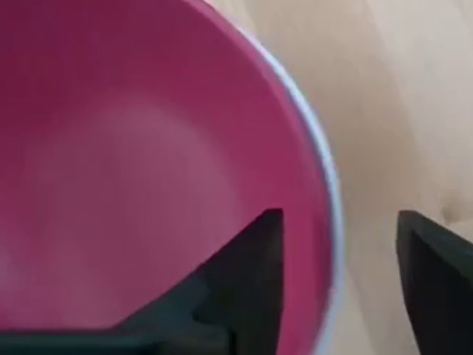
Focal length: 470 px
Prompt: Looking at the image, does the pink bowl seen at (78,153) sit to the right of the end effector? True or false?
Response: false

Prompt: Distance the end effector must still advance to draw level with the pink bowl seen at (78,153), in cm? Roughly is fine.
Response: roughly 6 centimeters

